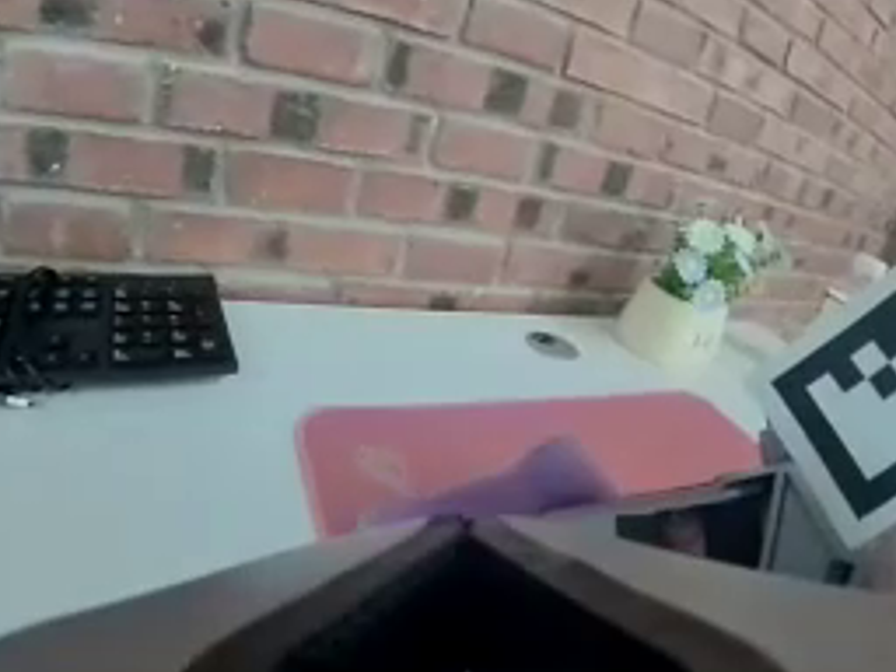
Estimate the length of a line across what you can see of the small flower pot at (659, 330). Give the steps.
Physical size ~ 11.3 cm
Edges: (624, 313), (717, 346)
Size in the image = sqrt((717 - 624)**2 + (346 - 313)**2) = 99 px
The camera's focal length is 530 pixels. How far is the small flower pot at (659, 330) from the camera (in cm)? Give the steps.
Depth = focal length * physical size / size in the image = 530 * 11.3 / 99 = 60.5 cm
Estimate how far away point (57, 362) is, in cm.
27.0
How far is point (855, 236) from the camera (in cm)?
98.6
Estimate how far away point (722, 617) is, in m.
0.065
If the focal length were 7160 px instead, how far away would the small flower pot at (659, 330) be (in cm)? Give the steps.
Depth = focal length * physical size / size in the image = 7160 * 11.3 / 99 = 817.3 cm
